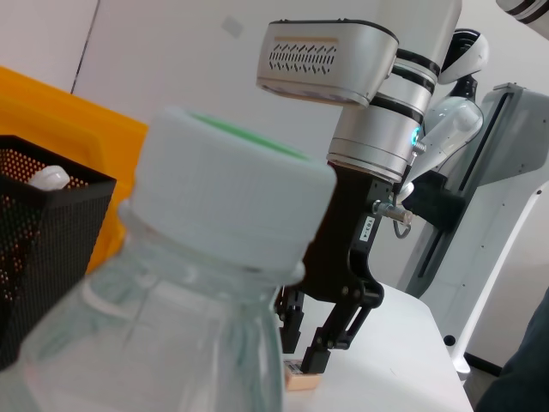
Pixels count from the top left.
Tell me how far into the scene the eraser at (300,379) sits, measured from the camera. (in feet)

1.2 feet

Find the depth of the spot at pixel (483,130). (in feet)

6.5 feet

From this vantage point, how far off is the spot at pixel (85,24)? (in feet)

2.5 feet

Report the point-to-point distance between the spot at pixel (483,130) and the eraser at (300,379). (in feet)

6.0 feet

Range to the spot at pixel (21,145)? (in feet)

1.0 feet

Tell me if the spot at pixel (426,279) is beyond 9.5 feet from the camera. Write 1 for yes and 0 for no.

0

